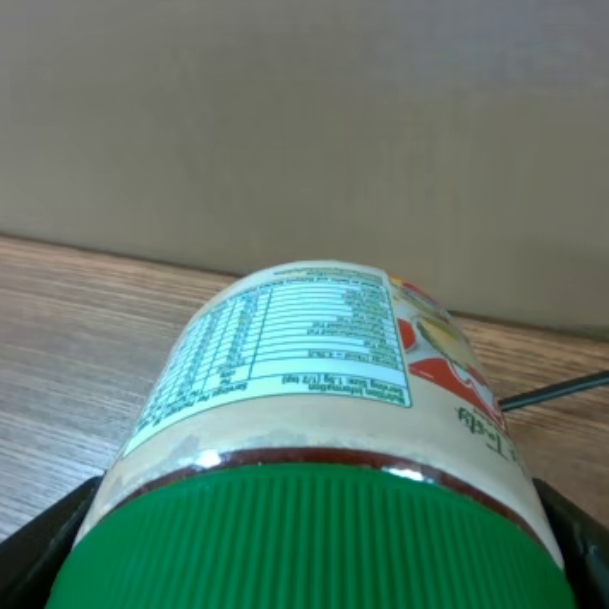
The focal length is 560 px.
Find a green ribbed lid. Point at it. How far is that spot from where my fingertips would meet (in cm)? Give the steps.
Where the fingertips would meet: pixel (317, 506), depth ≈ 9.5 cm
Green ribbed lid: pixel (311, 537), depth ≈ 5.5 cm
Ahead = object depth − fingertip depth = 5.5 − 9.5 = -4.0 cm
Right of the fingertips ≈ -0.1 cm
Down from the fingertips ≈ -1.1 cm
Distance = √(ahead² + right² + down²) = √((-4.0)² + (-0.1)² + (-1.1)²) = 4.1 cm
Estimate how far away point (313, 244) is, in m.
0.251
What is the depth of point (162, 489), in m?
0.064
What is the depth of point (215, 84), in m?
0.187
